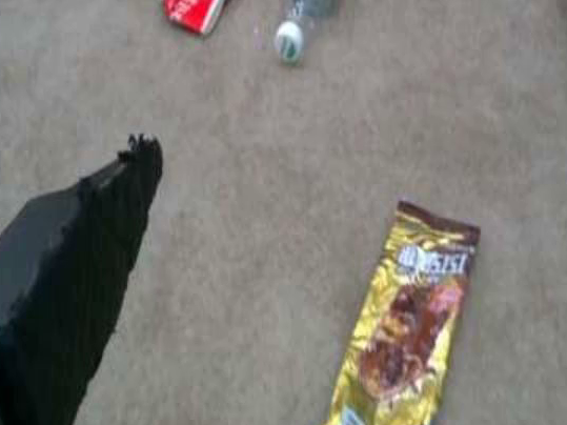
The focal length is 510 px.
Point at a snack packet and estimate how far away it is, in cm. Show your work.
Position in the image: (387, 397)
Edge pixels: (352, 337), (444, 373)
Size in pixels = sqrt((444 - 352)**2 + (373 - 337)**2) = 99 px
Actual size ~ 7.1 cm
Distance from the camera = focal length * actual size / size in pixels = 510 * 7.1 / 99 = 36.6 cm
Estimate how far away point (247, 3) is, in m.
0.71
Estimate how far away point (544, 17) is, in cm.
65.4
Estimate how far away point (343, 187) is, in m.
0.50
